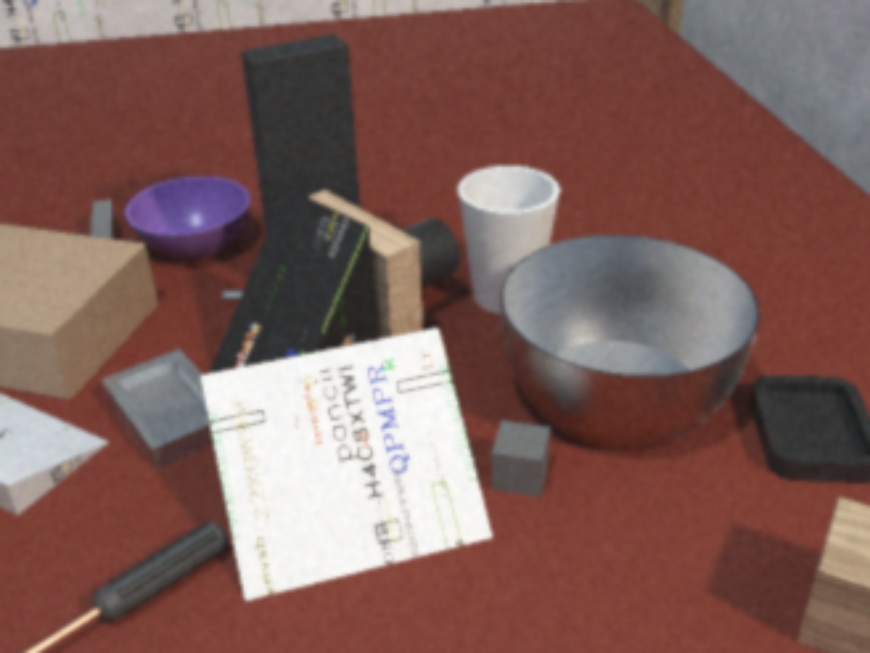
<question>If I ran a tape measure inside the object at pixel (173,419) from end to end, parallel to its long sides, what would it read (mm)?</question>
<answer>66</answer>
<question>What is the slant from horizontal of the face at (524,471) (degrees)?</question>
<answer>89</answer>
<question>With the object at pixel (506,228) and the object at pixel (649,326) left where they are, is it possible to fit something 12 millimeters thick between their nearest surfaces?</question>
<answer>Yes.</answer>
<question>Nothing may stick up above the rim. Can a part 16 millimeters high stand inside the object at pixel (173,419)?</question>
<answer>No.</answer>
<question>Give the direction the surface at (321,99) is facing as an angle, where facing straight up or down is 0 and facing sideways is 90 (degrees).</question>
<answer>90</answer>
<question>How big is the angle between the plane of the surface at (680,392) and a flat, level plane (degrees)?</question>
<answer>85</answer>
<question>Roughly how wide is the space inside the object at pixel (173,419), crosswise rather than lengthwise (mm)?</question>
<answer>38</answer>
